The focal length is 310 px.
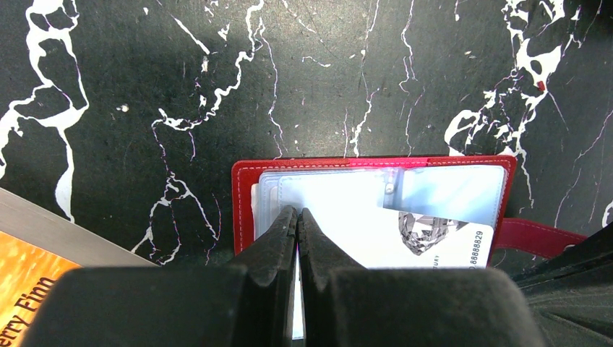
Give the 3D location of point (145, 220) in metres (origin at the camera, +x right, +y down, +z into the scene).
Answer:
(-0.074, 0.021, 0.149)

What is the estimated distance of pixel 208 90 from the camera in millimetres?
134

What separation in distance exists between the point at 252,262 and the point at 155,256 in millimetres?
98

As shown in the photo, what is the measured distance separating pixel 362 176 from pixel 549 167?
0.407 ft

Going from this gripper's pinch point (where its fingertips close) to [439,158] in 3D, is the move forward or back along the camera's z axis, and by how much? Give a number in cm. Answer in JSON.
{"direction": "forward", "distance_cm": 1.9}

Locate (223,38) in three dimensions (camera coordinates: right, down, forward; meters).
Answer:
(-0.032, -0.057, 0.128)

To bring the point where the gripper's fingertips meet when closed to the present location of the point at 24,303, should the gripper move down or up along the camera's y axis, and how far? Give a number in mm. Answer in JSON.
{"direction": "down", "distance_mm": 35}

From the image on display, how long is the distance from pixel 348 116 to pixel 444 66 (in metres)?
0.054

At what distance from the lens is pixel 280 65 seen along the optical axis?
136mm

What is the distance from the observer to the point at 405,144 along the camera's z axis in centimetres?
16.3

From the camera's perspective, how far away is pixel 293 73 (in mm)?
138

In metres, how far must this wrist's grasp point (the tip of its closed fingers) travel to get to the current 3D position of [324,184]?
0.021

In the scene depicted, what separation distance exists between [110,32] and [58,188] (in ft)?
0.233

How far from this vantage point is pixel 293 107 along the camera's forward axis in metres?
0.144

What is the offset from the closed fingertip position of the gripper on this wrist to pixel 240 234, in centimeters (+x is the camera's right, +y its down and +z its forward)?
(-2.8, 1.2, 0.8)

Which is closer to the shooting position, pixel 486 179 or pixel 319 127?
pixel 319 127

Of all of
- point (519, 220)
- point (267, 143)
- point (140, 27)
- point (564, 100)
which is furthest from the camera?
point (519, 220)

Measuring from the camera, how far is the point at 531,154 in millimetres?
182

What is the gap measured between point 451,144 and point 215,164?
124 millimetres

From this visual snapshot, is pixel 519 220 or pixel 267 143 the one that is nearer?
pixel 267 143

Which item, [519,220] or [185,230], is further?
[519,220]

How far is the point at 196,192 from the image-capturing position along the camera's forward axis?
0.149 m

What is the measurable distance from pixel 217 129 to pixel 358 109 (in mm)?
67

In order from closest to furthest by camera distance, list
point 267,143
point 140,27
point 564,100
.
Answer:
point 140,27, point 267,143, point 564,100

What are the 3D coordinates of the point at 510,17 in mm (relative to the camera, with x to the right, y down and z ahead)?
(102, -77, 149)

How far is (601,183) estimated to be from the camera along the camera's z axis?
0.665 ft

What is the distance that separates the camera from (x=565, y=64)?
0.165m
